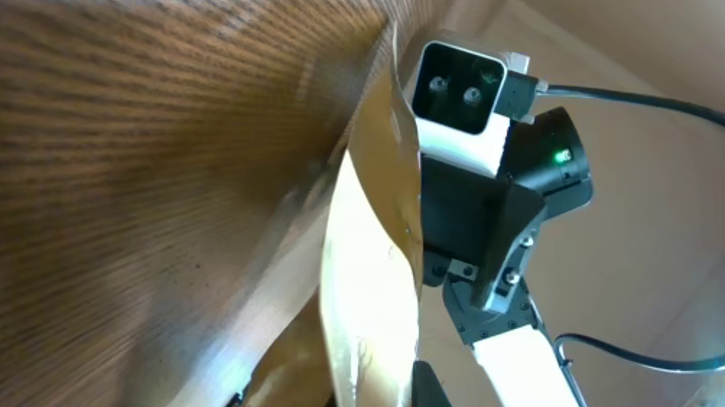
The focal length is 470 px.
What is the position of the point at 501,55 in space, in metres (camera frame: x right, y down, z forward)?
(0.068, -0.072, 0.227)

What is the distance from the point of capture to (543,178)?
30.1cm

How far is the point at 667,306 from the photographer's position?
0.840m

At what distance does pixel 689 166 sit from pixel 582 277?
0.894ft

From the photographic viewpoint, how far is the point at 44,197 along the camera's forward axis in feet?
0.211

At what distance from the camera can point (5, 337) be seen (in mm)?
75

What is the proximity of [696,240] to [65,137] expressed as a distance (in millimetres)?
1003

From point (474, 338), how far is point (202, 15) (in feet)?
1.020

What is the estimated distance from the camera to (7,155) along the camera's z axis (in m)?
0.055

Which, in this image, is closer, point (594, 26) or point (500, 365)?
point (500, 365)

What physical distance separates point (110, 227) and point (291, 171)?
0.091m

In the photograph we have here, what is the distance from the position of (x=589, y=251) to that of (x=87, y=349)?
2.876ft

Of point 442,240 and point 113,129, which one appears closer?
point 113,129

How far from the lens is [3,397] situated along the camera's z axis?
0.085 metres

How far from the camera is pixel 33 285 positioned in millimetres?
74

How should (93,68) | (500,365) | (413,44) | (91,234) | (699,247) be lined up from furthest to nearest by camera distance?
(699,247)
(500,365)
(413,44)
(91,234)
(93,68)

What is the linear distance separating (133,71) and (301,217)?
0.186 meters

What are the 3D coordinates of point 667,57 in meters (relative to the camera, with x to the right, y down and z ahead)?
(0.462, -0.222, 0.682)

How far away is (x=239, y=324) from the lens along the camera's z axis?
275 mm

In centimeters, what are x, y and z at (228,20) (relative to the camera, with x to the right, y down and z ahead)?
(-2.2, -3.0, 7.9)

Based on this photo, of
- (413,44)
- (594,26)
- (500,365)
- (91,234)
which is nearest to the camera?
(91,234)

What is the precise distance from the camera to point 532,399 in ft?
1.134

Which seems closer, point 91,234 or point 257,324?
point 91,234
